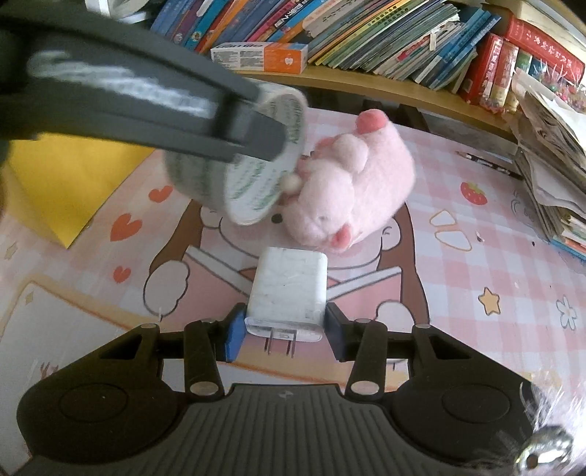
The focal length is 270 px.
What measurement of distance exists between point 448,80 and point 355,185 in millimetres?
365

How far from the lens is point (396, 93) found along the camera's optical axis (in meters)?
0.326

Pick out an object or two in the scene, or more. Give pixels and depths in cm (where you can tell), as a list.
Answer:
- white plug-in charger (289, 293): 13.6 cm
- pink plush toy (352, 187): 17.0 cm
- roll (256, 183)

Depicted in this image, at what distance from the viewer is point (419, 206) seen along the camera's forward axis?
23.6 cm

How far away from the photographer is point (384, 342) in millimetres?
77

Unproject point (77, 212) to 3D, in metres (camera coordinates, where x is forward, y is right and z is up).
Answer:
(0.202, -0.195, 0.030)

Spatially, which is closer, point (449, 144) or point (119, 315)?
point (119, 315)

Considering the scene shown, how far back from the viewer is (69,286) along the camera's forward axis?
178mm

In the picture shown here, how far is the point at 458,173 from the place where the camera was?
0.899 ft

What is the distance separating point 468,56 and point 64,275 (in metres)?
0.601

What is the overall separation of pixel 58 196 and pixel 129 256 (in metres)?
0.090

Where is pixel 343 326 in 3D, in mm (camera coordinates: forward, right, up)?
(100, 23, -32)

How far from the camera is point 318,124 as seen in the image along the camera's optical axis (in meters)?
0.323

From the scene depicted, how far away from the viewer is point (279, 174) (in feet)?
0.561

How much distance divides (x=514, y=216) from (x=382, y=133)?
21.6 centimetres

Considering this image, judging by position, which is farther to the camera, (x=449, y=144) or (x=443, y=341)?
(x=449, y=144)

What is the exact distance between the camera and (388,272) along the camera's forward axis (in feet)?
0.631

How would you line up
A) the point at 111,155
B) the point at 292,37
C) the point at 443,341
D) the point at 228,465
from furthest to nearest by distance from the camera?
1. the point at 292,37
2. the point at 111,155
3. the point at 443,341
4. the point at 228,465
